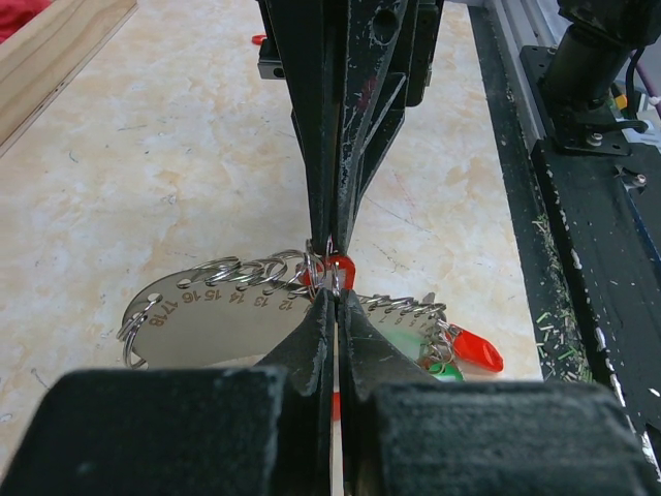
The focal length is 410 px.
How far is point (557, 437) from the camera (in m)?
0.031
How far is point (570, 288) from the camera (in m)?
0.296
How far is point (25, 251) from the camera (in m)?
0.269
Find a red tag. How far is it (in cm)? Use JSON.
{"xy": [473, 348], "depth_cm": 22.6}
